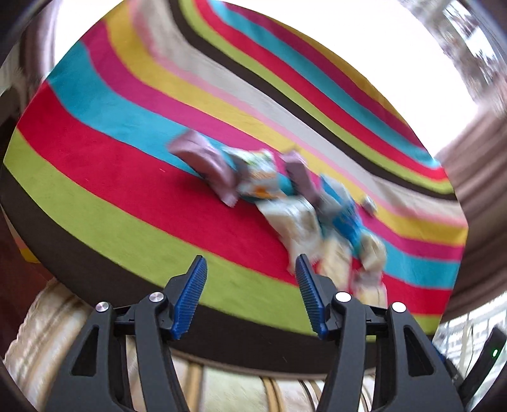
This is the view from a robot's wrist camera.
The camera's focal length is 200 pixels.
Splitting the photo down the middle, which half would be wrong to throw away if the part of the rainbow-striped cloth at (111, 212) is needed, right or left?
=> Left
Is a right pan the correct fix for the rainbow-striped cloth at (111, 212) being off-centre?
=> No
